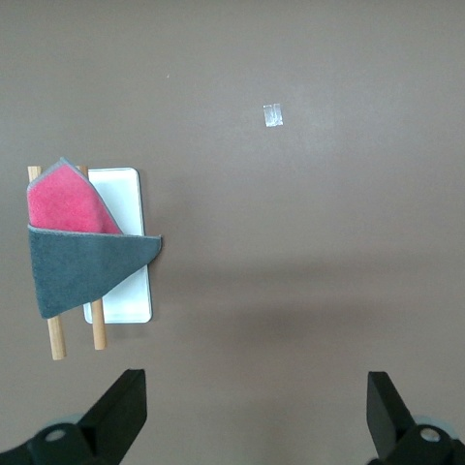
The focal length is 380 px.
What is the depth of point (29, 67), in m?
0.543
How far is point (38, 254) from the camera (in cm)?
42.4
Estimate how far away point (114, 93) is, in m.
0.543
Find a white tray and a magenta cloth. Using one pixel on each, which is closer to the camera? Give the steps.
White tray: at (127, 304), depth ≈ 58.5 cm
Magenta cloth: at (64, 202), depth ≈ 44.3 cm
Compare the depths: 44.3 < 58.5
Answer: magenta cloth
